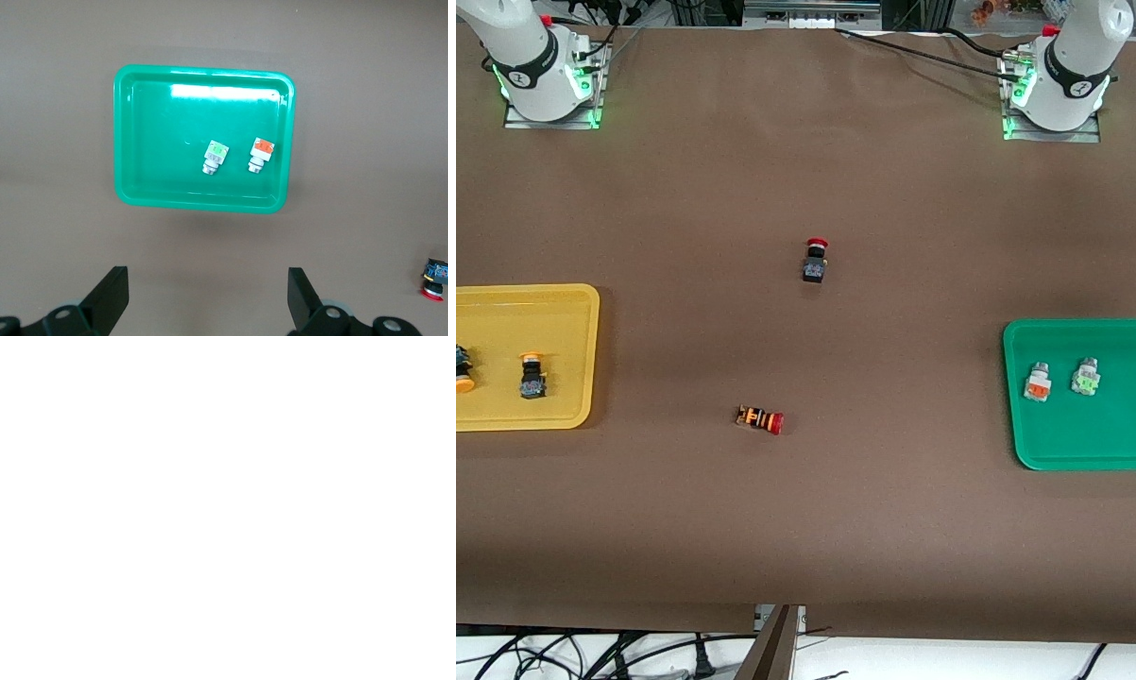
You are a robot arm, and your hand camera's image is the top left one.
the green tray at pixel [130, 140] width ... 33.0cm
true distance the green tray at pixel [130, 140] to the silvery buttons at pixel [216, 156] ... 17.4cm
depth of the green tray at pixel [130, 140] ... 52.9cm
